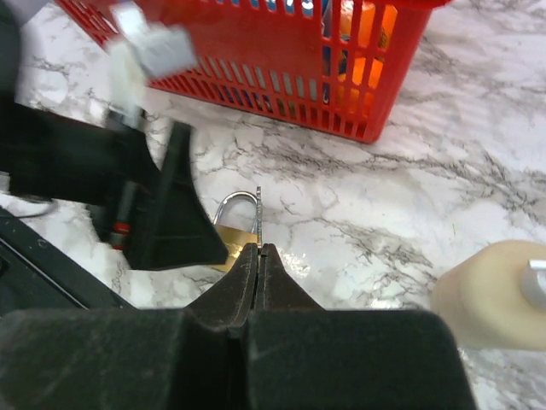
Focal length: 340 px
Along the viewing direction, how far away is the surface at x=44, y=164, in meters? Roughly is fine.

0.20 m or so.

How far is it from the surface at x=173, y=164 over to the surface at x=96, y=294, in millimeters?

It's about 280 mm.

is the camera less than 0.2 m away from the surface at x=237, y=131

no

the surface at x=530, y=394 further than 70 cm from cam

no

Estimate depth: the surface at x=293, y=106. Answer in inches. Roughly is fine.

I'd say 16 in.

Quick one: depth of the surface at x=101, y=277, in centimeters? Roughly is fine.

Close to 41 cm.

